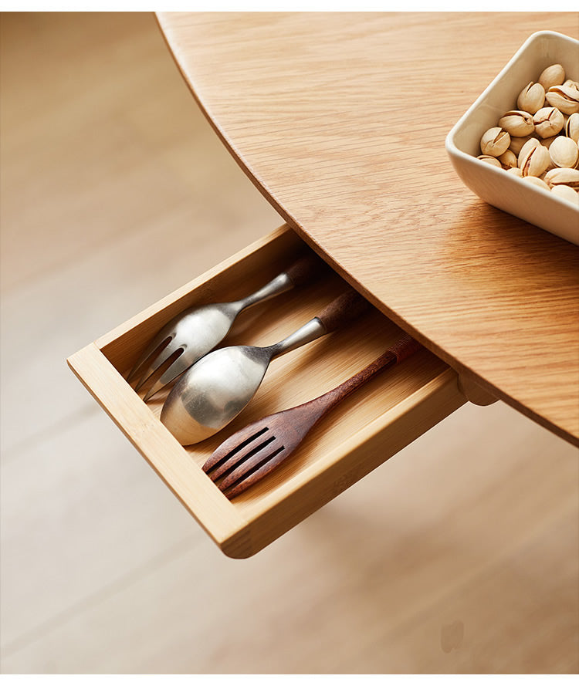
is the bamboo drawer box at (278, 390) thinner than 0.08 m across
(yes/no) no
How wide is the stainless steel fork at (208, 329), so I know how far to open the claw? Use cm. 2.6
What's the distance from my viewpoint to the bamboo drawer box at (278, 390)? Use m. 0.715
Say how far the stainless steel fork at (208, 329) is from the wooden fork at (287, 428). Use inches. 3.2
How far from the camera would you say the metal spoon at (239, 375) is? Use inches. 27.0
